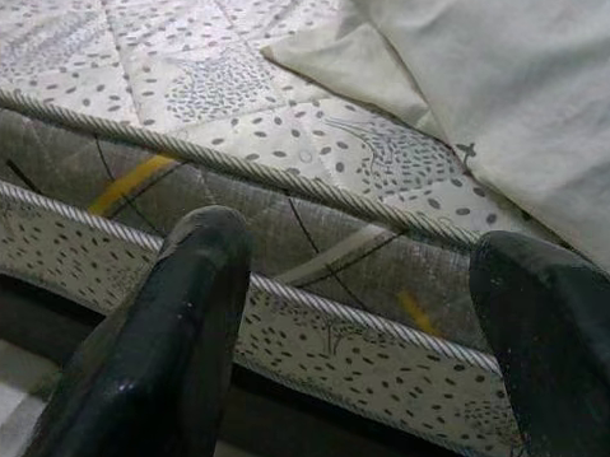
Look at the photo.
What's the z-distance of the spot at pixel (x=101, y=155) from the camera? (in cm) Around 35.2 centimeters
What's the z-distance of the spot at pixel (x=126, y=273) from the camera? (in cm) Around 41.4 centimeters
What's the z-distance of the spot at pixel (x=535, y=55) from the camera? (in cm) Around 26.9 centimeters
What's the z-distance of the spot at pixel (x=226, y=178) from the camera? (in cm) Around 32.5 centimeters
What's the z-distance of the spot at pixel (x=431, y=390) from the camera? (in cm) Around 35.0 centimeters
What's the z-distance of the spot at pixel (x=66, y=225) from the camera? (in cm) Around 40.0 centimeters
